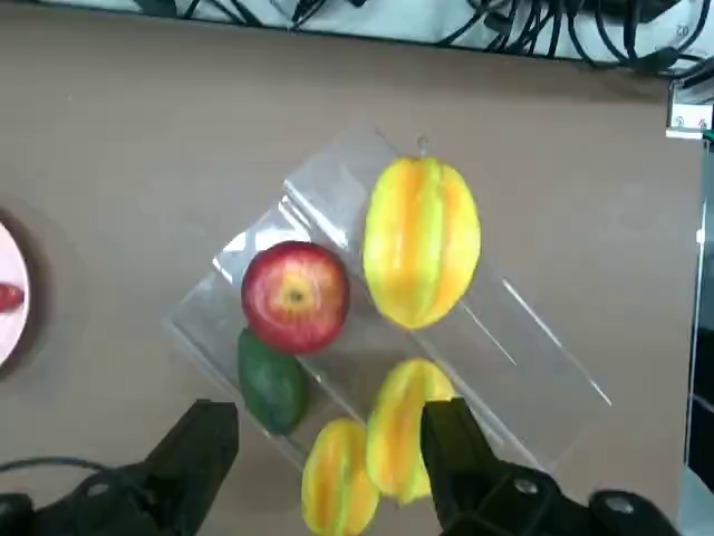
Roughly how far is the red apple seen at (296, 297) from the green avocado seen at (271, 380) in the actual scene?
A) 23 centimeters
B) 11 centimeters
Answer:
B) 11 centimeters
How far away from the viewer does pixel (55, 194) sit?
A) 41 centimeters
B) 84 centimeters
Answer:
A) 41 centimeters
The red apple seen at (296, 297) and the green avocado seen at (271, 380): which is further from the camera?
A) the green avocado
B) the red apple
Answer:
A) the green avocado
Tell me the distance from the camera to pixel (6, 246).
A) 10 centimeters
B) 39 centimeters
C) 20 centimeters
Answer:
B) 39 centimeters
how far is it pixel (55, 194) to pixel (9, 165)
A) 8 centimeters
B) 5 centimeters
Answer:
B) 5 centimeters
Pixel (277, 325) and pixel (469, 308): which is further from the camera?
A) pixel (469, 308)
B) pixel (277, 325)
Answer:
A) pixel (469, 308)
How far is pixel (169, 401) from where the picture was taken?
A) 25 centimeters
B) 74 centimeters
C) 129 centimeters
D) 43 centimeters
Answer:
D) 43 centimeters
